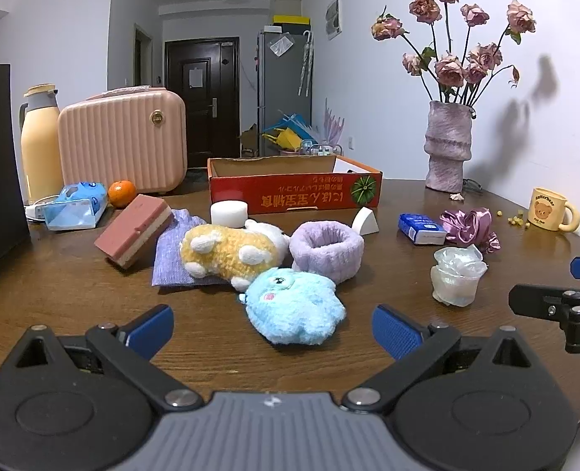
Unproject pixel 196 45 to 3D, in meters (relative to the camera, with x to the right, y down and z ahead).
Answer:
(-1.443, -3.018, 4.122)

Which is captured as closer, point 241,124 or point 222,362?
point 222,362

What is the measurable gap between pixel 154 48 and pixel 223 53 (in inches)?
44.84

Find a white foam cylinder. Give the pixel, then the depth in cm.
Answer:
(229, 212), 48.6 cm

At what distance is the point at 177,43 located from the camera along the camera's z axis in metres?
4.045

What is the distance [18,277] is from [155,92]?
1.556 feet

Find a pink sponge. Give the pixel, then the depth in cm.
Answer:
(135, 229), 35.2 cm

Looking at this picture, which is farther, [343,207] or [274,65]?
[274,65]

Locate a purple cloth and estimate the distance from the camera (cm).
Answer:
[173,252], 34.0 cm

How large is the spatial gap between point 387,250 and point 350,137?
6.047 feet

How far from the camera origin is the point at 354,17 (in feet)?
5.646

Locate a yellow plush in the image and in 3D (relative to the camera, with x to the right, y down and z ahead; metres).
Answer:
(229, 254), at (-0.059, 0.019, 0.305)

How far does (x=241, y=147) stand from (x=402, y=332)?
4.983m

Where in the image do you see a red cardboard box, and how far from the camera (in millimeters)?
(296, 191), 559 millimeters

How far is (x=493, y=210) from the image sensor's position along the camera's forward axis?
0.644 m

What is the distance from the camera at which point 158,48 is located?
151.48 inches

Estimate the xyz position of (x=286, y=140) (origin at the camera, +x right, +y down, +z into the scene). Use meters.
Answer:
(-0.024, -0.886, 2.817)

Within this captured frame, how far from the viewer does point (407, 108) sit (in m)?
1.336

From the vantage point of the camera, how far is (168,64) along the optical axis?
163.86 inches

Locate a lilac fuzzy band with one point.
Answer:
[325,246]

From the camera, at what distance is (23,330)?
0.222 metres

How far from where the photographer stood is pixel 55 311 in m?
0.260

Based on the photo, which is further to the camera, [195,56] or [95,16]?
[195,56]
